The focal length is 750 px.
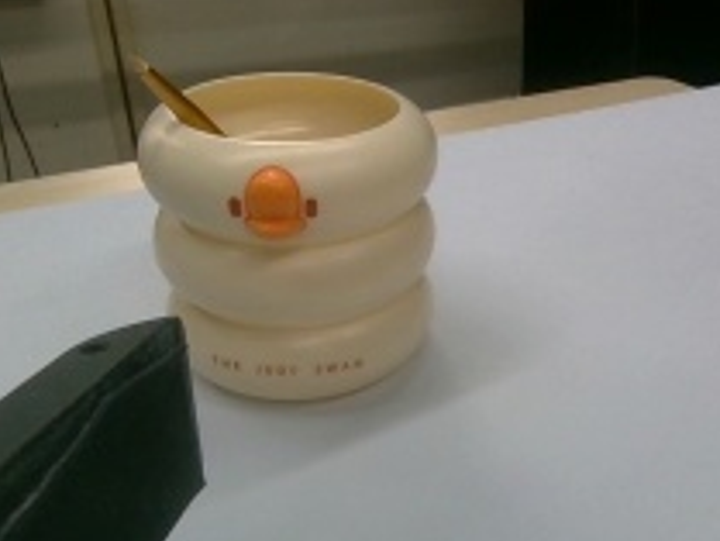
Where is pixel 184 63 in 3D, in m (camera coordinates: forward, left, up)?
(1.537, 0.335, 0.403)

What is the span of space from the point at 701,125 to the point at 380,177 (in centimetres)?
39.9

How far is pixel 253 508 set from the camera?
238 millimetres

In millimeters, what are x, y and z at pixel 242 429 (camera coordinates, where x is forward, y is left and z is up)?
(270, 40, -56)

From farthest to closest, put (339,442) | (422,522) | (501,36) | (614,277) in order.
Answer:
1. (501,36)
2. (614,277)
3. (339,442)
4. (422,522)

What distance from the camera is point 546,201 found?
0.43 m

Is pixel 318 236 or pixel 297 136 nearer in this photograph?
pixel 318 236

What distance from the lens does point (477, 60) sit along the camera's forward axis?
1.90m

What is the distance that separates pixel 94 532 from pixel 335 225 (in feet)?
0.57

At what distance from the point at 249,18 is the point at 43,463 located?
1.60 metres

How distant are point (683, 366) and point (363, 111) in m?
0.17

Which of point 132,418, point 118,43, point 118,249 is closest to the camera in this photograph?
point 132,418

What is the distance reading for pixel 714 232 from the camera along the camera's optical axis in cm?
39.0

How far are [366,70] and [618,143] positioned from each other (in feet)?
4.29

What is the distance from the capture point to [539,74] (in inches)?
59.35

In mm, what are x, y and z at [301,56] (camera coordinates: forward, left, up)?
(1657, 119, 459)

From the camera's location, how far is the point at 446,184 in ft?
1.47

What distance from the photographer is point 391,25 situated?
173.5 cm

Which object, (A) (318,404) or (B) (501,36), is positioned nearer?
(A) (318,404)

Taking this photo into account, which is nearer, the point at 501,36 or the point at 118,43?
the point at 118,43

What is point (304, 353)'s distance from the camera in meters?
0.26

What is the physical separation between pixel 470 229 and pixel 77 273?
191mm

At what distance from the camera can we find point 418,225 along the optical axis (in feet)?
0.89
